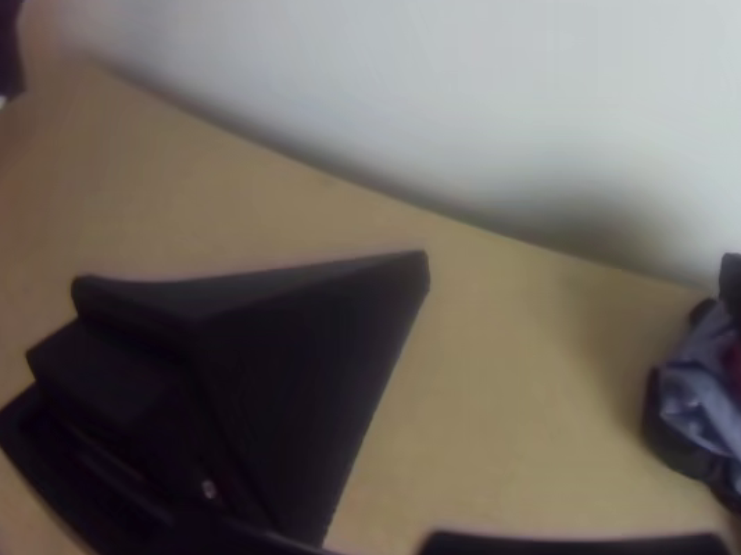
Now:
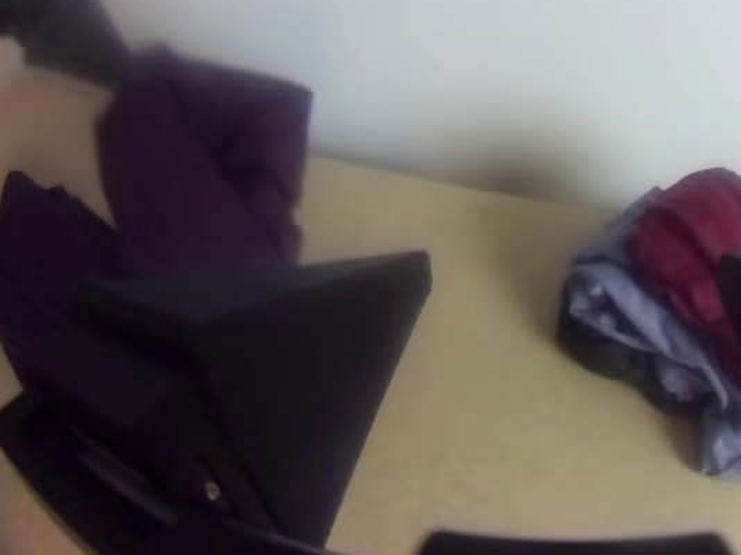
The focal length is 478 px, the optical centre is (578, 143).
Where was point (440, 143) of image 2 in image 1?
[525, 191]
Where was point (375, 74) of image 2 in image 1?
[464, 114]
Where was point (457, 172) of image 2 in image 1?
[538, 220]
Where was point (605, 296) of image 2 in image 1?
[699, 407]
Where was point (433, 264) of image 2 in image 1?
[522, 344]
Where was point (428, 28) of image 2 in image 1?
[527, 75]
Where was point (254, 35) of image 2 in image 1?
[333, 54]
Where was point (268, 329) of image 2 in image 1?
on the gripper
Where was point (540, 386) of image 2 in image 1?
[621, 481]
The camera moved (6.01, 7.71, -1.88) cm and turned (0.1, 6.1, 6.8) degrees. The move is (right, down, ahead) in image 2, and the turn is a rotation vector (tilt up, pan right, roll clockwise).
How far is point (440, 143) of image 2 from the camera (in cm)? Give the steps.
Same point in image 1: (525, 191)
Lens distortion: small
With the camera's turn undone = (525, 191) rotated by (-0.1, -6.1, -6.8) degrees = (479, 202)
Shift in y = 202 - 143 = 59 px
Pixels from centre = 202 - 143 = 59 px
Depth = (focal length * move down - pixels from centre * move ahead) / shift = (478 * 7.71 - 59 * (-1.88)) / 59 = (3685.38 - (-110.92)) / 59 = 3796.3 / 59 = 64.3 cm
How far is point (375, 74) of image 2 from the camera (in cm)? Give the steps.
Same point in image 1: (464, 114)
Lens distortion: too large to triangulate
Estimated depth ~ 58.5 cm
